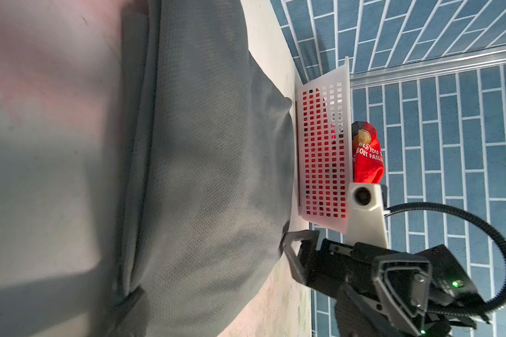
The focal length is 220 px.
If the fabric at pixel 225,207 were picked up and set down at the white perforated basket at pixel 323,101, it would have traveled across the image to the right.
Camera depth of the white perforated basket at pixel 323,101 relative to the fabric at pixel 225,207: farther.
For the white perforated basket at pixel 323,101 versus the fabric at pixel 225,207 in the camera frame, the vertical direction is up.
